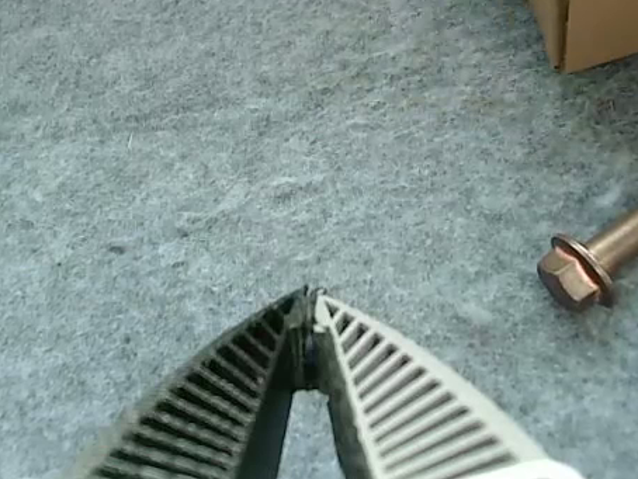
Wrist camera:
Tell me how far into the scene the point at (x=108, y=82) sits, measured from the camera.
Answer:
23.8 centimetres
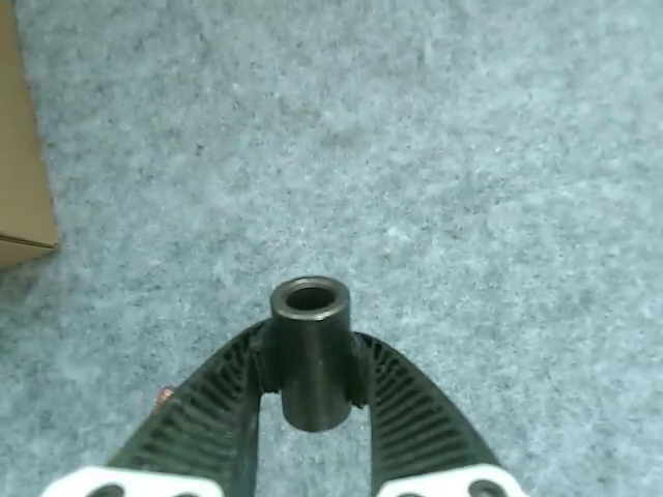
Tell me how far into the scene the point at (x=215, y=143) sits, measured from the camera.
Answer:
18.0 centimetres
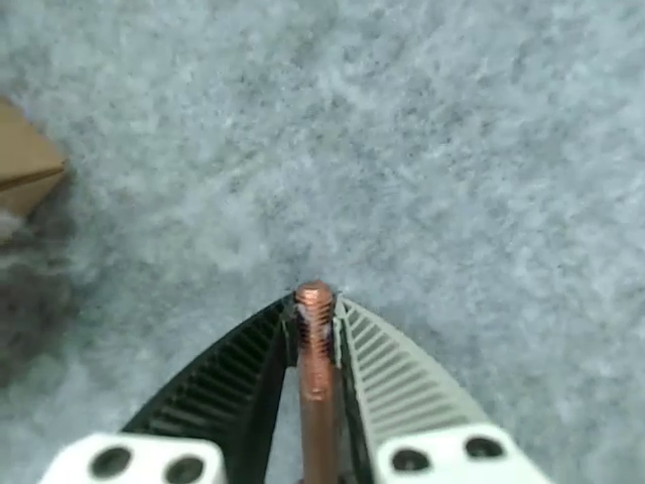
Tell me how far into the scene the point at (x=80, y=244) sits, measured from the camera.
Answer:
12.0 centimetres
